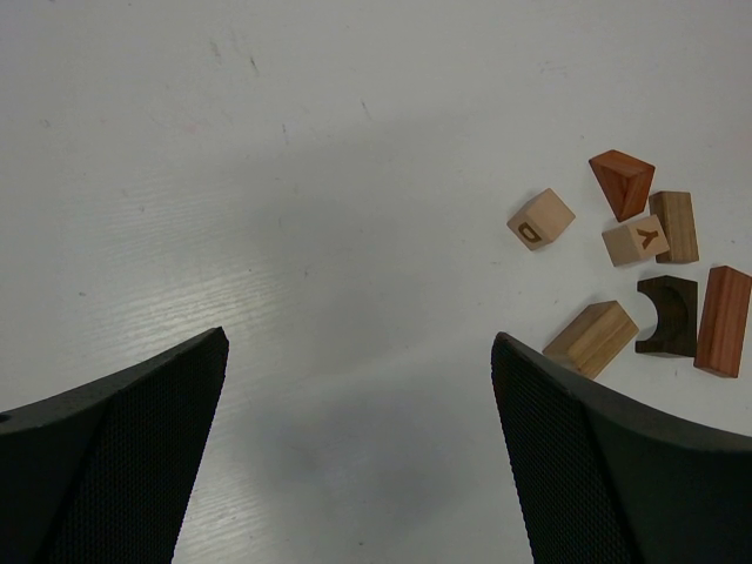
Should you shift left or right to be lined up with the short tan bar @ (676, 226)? right
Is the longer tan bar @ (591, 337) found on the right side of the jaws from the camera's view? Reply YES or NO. YES
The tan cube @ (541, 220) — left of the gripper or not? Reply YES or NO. NO
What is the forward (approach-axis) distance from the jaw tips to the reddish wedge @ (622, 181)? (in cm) 21.8 centimeters
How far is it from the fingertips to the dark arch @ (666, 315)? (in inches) 12.8 inches
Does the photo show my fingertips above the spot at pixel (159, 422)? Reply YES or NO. YES
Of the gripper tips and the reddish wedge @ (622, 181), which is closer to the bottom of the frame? the gripper tips
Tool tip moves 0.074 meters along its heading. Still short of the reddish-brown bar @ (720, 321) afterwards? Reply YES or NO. YES
